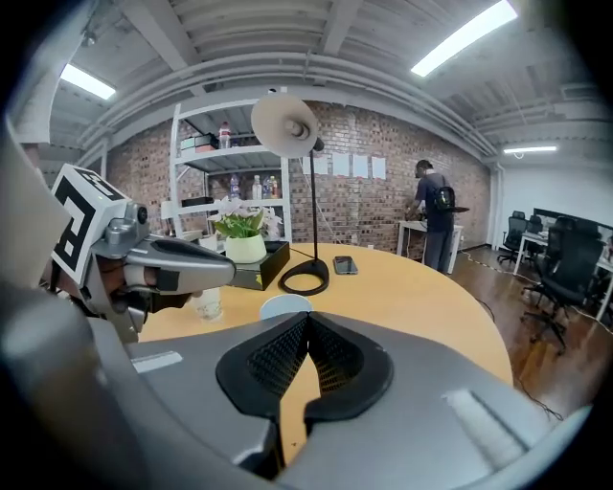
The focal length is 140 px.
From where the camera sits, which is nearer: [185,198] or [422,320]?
[422,320]

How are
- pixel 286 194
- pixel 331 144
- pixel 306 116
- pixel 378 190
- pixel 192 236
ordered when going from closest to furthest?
pixel 306 116, pixel 286 194, pixel 192 236, pixel 331 144, pixel 378 190

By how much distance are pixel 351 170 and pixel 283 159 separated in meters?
1.04

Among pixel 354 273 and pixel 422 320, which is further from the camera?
pixel 354 273

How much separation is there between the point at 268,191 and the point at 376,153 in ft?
5.05

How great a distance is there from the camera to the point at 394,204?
1.86 metres

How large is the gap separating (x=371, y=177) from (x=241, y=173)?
1602 millimetres

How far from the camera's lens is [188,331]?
0.21 m

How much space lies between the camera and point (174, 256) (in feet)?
0.33

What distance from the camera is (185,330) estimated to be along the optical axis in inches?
8.38

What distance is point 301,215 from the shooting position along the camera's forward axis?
1716 mm

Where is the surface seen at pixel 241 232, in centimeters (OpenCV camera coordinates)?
(-19.8, -2.9, 40.0)

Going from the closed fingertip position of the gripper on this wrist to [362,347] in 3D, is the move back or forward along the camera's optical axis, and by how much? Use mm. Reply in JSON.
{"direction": "back", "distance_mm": 48}

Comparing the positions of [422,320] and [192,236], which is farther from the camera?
[192,236]

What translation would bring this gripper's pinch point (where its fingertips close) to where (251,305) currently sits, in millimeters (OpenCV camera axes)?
(-130, 99, 206)

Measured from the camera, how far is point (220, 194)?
1.50 metres

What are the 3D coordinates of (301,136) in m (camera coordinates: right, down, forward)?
(-0.020, -0.261, 0.311)

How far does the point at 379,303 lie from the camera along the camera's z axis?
1.002ft

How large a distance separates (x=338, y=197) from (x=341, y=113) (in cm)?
113.1

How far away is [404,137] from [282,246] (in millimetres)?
2474

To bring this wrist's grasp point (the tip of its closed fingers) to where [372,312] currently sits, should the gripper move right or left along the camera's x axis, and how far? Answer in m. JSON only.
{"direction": "right", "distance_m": 0.143}

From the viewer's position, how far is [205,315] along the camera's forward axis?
23.8 centimetres

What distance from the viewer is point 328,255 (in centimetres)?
65.6

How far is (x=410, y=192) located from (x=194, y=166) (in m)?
2.73

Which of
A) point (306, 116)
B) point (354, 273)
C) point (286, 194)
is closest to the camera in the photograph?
point (306, 116)

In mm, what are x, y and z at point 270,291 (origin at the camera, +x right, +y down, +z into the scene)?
(-105, 136, 375)

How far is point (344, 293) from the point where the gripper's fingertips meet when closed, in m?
0.28
